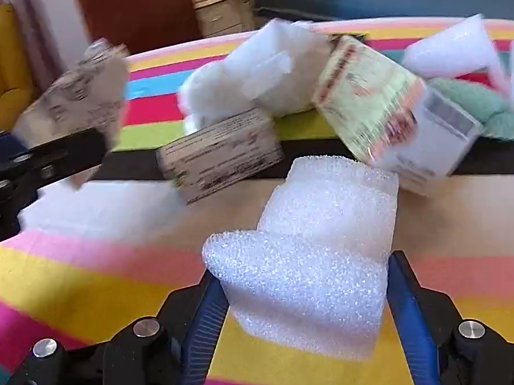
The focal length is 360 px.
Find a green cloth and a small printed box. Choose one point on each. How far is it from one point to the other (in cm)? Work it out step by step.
Green cloth: pixel (500, 123), depth ≈ 21.6 cm
Small printed box: pixel (221, 154), depth ≈ 21.4 cm
Offset across the image ≈ 18.5 cm
Depth offset = 21.6 - 21.4 = 0.2 cm
Total distance = √(offset across the image² + depth offset²) = √(18.5² + 0.2²) = 18.5 cm
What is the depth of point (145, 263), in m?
0.188
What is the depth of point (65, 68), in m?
1.302
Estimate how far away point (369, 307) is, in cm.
10.1
